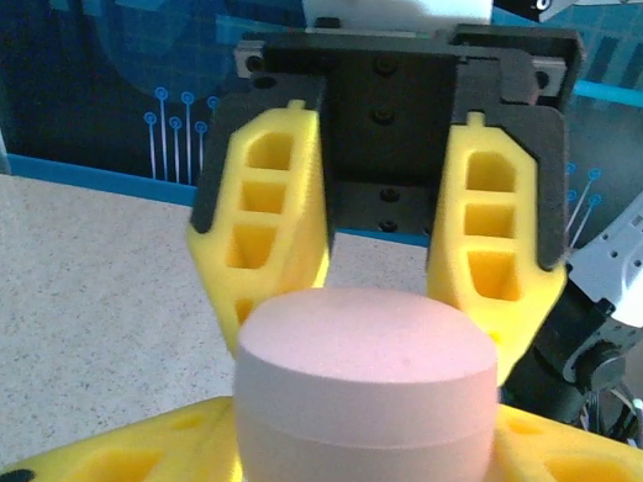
Along the camera's viewing axis, the case at (x=364, y=413) is 6.0 cm out.
How much farther point (x=299, y=117) is than point (x=386, y=461) from the camera: 5.1 cm.
Measured from the camera, the farther of point (x=528, y=365) and point (x=504, y=332) is point (x=528, y=365).
Point (x=386, y=461) and the case at (x=364, y=413) sit about 0.7 cm from each other.
The distance from the camera to point (x=198, y=197) comes out to 10.8 cm.
